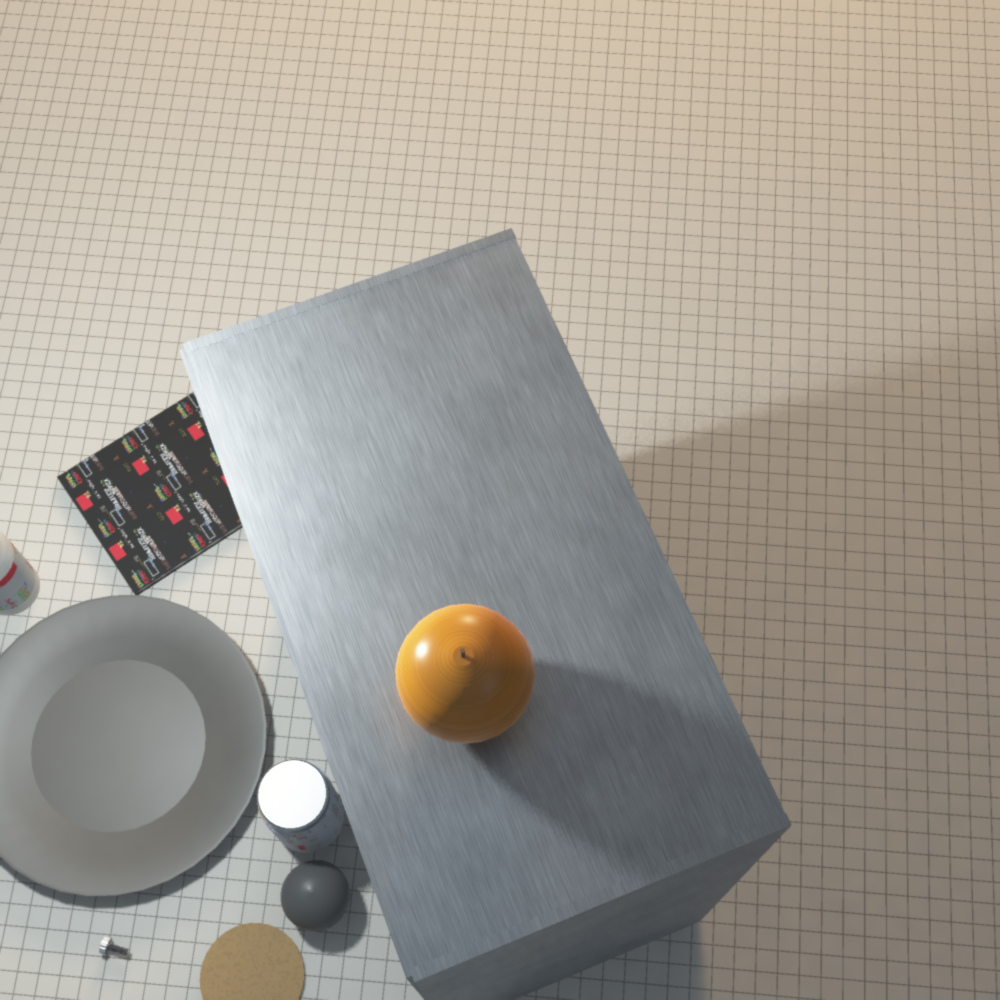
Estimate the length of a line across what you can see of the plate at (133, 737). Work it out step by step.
Physical size ≈ 25.7 cm
Opposite edges: (133, 595), (133, 891)
Size in the image = 891 − 595 = 296 px
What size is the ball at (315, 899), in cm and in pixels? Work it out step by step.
Physical size ≈ 5.6 cm
Opposite edges: (315, 860), (315, 931)
Size in the image = 931 − 860 = 71 px
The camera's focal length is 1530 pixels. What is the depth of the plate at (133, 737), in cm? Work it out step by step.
Distance from the camera = focal length × physical size ÷ size in the image = 1530 × 25.7 ÷ 296 = 132.8 cm
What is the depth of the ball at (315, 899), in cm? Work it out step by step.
Distance from the camera = focal length × physical size ÷ size in the image = 1530 × 5.6 ÷ 71 = 120.7 cm
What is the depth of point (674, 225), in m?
1.516
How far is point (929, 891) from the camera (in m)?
1.274
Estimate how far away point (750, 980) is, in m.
1.250
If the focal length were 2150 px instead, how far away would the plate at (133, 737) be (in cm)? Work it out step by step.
Distance from the camera = focal length × physical size ÷ size in the image = 2150 × 25.7 ÷ 296 = 186.7 cm
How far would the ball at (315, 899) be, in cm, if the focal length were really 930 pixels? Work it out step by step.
Distance from the camera = focal length × physical size ÷ size in the image = 930 × 5.6 ÷ 71 = 73.4 cm
